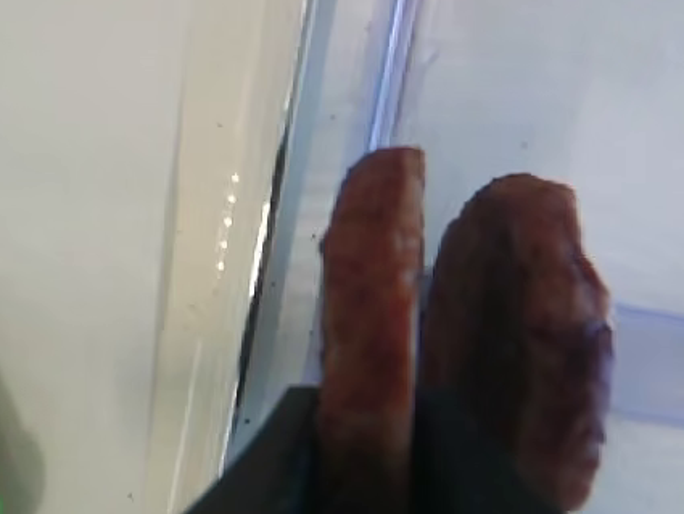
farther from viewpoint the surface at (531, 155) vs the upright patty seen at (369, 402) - the surface at (531, 155)
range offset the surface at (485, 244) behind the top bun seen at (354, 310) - top bun not found
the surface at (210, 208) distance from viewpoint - 8.3 in
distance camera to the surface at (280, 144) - 8.4 in
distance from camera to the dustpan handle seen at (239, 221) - no dustpan handle in view
